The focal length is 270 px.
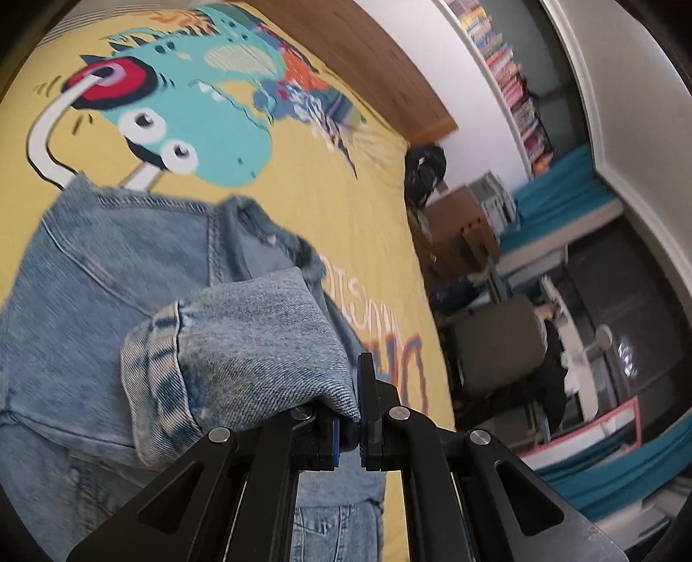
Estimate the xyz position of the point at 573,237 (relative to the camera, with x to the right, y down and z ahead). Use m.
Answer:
(1.820, -0.435, 1.535)

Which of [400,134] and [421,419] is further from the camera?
[400,134]

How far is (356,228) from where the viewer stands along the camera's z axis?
65.8 centimetres

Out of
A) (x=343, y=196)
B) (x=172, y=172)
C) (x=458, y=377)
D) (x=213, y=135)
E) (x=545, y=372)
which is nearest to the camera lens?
(x=172, y=172)

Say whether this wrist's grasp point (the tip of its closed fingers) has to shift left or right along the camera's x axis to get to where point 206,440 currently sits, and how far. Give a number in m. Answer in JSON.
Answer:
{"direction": "left", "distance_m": 0.040}

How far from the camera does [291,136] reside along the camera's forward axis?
59.6 centimetres

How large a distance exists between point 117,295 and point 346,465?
33.0 centimetres

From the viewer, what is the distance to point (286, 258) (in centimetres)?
38.2

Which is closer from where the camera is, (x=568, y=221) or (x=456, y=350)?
(x=456, y=350)

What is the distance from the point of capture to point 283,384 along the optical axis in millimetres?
80

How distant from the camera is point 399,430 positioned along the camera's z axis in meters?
0.07

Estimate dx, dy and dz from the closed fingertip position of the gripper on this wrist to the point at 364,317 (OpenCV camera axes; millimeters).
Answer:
(33, 15, 377)

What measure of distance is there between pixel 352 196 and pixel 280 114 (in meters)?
0.32

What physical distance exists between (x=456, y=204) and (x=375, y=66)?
3.618ft

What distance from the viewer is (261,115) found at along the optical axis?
518 millimetres

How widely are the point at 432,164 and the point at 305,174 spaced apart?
1200 millimetres

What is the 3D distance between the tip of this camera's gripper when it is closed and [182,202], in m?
0.29

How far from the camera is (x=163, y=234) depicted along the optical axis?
9.36 inches

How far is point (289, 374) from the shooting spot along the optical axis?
0.08m

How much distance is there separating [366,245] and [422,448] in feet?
2.02

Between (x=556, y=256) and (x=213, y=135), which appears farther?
(x=556, y=256)

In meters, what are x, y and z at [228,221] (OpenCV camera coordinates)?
(-0.144, -0.085, 0.293)

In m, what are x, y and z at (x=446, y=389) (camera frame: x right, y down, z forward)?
(0.295, 0.290, 0.713)

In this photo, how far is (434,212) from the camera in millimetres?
1853

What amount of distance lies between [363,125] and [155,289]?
117.2cm

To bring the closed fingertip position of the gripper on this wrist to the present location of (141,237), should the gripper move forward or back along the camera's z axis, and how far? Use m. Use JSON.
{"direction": "forward", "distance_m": 0.083}

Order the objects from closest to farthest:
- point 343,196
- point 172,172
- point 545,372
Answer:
1. point 172,172
2. point 343,196
3. point 545,372
